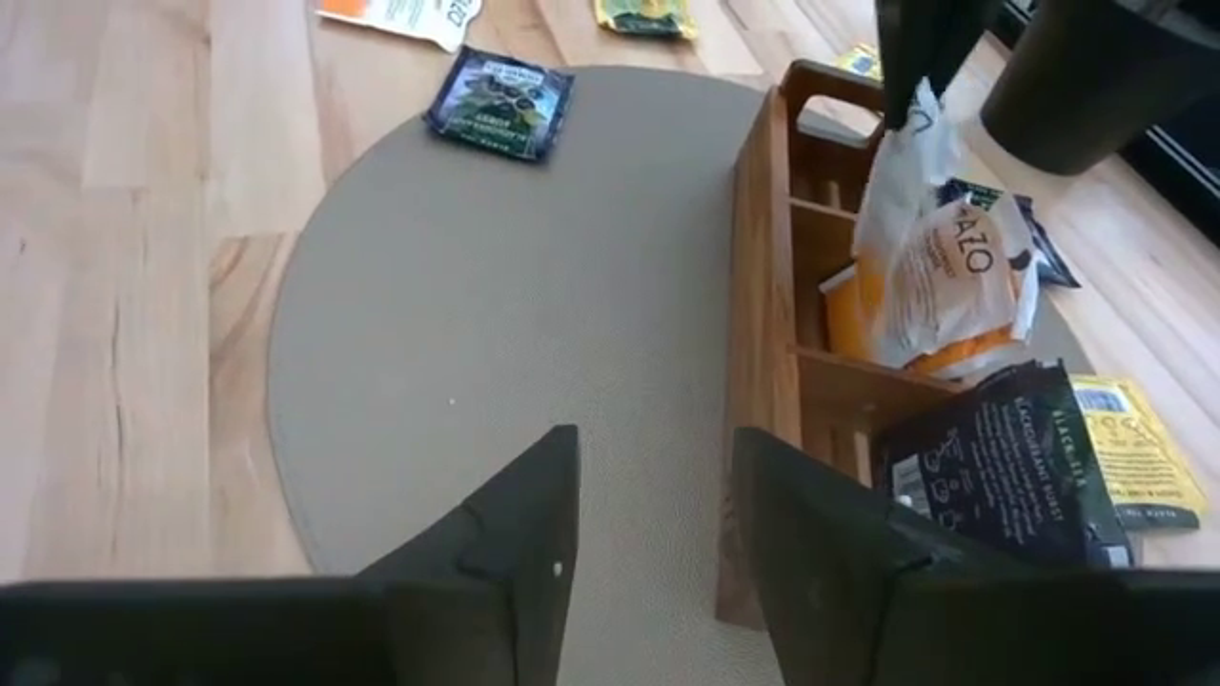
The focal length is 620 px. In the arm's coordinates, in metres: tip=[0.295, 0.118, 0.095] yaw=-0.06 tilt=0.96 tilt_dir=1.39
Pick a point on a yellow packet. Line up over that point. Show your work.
Yellow packet: pixel (1154, 488)
Going straight down, the gripper lands at: (580, 592)
Gap right in the image: about 0.249 m
Gap up in the image: about 0.052 m
Image right, in the arm's axes = (cos(yaw), sin(yaw)) = (cos(-0.06), sin(-0.06)) = (0.998, -0.060)
Image up, in the arm's axes = (-sin(yaw), cos(yaw)) = (0.060, 0.998)
Move = gap right * image right + gap up * image up = 0.249 * (0.998, -0.060) + 0.052 * (0.060, 0.998) = (0.252, 0.037) m
Goal = tip + move = (0.295, 0.118) + (0.252, 0.037) = (0.547, 0.155) m
Distance to move = sqrt(0.252^2 + 0.037^2) = 0.255 m
Already lined up (within 0.02 m)? 0.255 >= 0.02, so no
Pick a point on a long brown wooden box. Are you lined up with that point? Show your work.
Long brown wooden box: pixel (814, 397)
Going straight down, the gripper lands at: (580, 592)
Gap right in the image: about 0.082 m
Gap up in the image: about 0.067 m
Image right, in the arm's axes = (cos(yaw), sin(yaw)) = (cos(-0.06), sin(-0.06)) = (0.998, -0.060)
Image up, in the arm's axes = (-sin(yaw), cos(yaw)) = (0.060, 0.998)
Move = gap right * image right + gap up * image up = 0.082 * (0.998, -0.060) + 0.067 * (0.060, 0.998) = (0.086, 0.062) m
Goal = tip + move = (0.295, 0.118) + (0.086, 0.062) = (0.381, 0.180) m
Distance to move = sqrt(0.086^2 + 0.062^2) = 0.106 m
Lined up (within 0.02 m)? 0.106 >= 0.02, so no
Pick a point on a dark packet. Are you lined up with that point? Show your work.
Dark packet: pixel (498, 111)
Going straight down, the gripper lands at: (580, 592)
Gap right in the image: about -0.050 m
Gap up in the image: about 0.229 m
Image right, in the arm's axes = (cos(yaw), sin(yaw)) = (cos(-0.06), sin(-0.06)) = (0.998, -0.060)
Image up, in the arm's axes = (-sin(yaw), cos(yaw)) = (0.060, 0.998)
Move = gap right * image right + gap up * image up = -0.050 * (0.998, -0.060) + 0.229 * (0.060, 0.998) = (-0.036, 0.232) m
Goal = tip + move = (0.295, 0.118) + (-0.036, 0.232) = (0.259, 0.350) m
Distance to move = sqrt((-0.036)^2 + 0.232^2) = 0.235 m
Lined up (within 0.02 m)? 0.235 >= 0.02, so no
